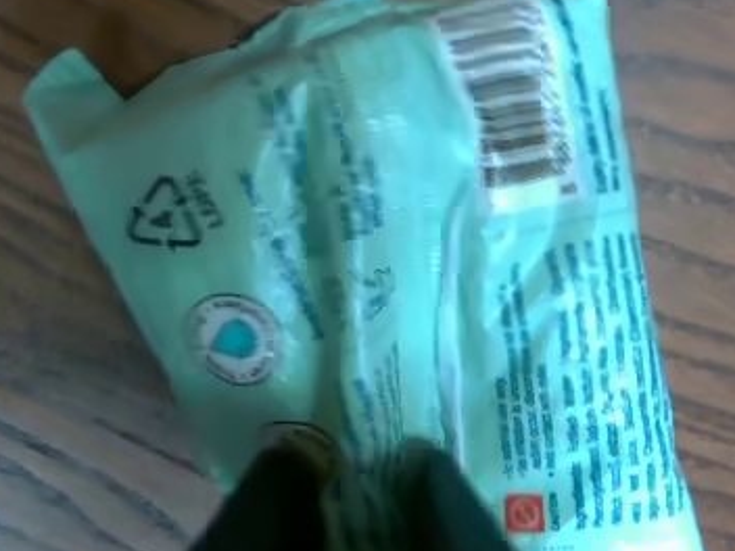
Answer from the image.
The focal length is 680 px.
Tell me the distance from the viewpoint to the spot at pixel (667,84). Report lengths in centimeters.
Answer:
about 11.8 cm
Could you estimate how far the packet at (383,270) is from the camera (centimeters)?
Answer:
about 8.0 cm
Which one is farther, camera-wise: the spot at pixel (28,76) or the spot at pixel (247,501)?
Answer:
the spot at pixel (28,76)
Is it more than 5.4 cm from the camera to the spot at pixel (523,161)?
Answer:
yes
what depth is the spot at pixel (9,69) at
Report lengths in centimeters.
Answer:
about 9.9 cm
